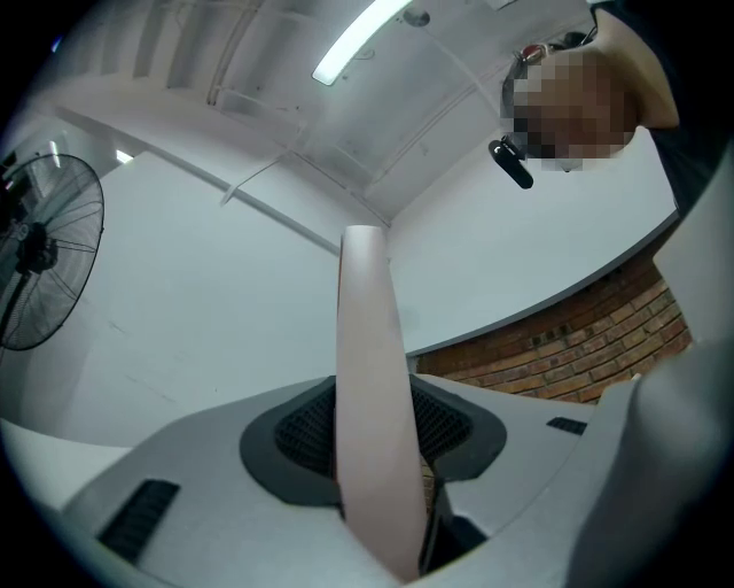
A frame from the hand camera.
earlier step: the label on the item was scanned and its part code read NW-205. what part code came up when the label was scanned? NW-205
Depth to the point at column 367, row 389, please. 0.1 meters
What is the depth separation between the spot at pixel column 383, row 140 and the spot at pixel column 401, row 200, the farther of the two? 0.4 meters
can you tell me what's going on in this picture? a fisheye view looking up from a grey gripper with a long pale pinkish object between its black pads, with a person leaning in at the top right and a black fan on the left.
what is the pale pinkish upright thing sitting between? the two black gripper pads
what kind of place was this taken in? it's an indoor room with white walls, a section of brick and a strip light on the ceiling.
